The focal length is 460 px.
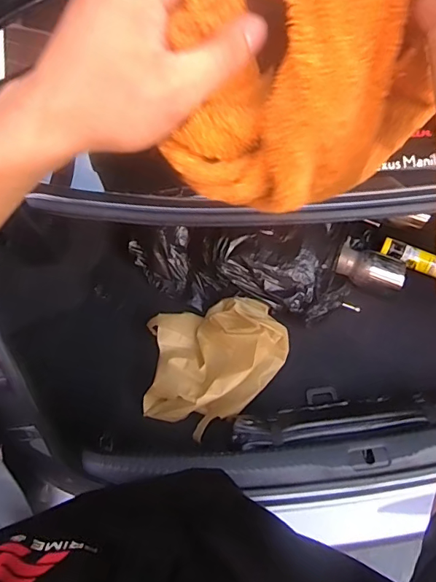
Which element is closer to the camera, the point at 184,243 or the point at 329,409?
the point at 329,409

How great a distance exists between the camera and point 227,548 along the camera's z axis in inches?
11.02

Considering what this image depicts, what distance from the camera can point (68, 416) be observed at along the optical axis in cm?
101.2

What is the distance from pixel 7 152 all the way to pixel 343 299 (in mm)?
1023

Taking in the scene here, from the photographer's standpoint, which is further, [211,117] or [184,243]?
[184,243]

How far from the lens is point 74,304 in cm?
112.2

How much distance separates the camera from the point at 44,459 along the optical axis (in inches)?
30.46

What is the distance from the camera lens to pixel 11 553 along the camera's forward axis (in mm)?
256

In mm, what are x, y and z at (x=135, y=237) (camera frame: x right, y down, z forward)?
(-208, -134, 1165)

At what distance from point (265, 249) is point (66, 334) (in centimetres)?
50.7

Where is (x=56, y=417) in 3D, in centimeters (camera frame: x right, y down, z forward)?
(-34.9, 27.3, 100.3)

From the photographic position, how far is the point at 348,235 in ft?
3.848

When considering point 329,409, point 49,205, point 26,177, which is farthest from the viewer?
point 329,409

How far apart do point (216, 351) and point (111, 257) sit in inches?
15.04

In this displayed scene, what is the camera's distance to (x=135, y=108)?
224mm

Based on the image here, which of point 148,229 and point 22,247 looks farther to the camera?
point 148,229

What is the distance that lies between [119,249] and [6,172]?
93.1cm

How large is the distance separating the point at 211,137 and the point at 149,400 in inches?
31.76

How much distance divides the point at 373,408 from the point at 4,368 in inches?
27.62

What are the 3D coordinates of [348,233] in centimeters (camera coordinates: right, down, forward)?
(32.9, -14.5, 117.6)

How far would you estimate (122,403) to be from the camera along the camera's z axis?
1.046m

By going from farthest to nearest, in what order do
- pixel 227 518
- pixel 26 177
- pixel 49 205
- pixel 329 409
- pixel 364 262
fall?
1. pixel 364 262
2. pixel 329 409
3. pixel 49 205
4. pixel 227 518
5. pixel 26 177

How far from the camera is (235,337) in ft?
3.150
